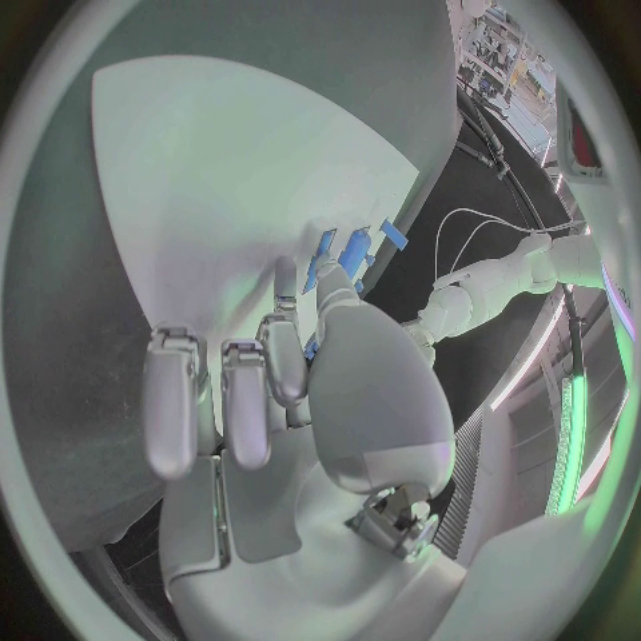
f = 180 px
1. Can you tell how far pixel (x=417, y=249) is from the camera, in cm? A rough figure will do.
65
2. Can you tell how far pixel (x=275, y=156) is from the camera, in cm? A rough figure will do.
7
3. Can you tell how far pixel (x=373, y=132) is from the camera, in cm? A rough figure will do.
10
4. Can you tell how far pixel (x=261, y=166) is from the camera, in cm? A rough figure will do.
7
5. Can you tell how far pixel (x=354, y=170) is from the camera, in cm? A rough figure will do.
12
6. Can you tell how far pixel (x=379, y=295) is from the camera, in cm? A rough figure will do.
84
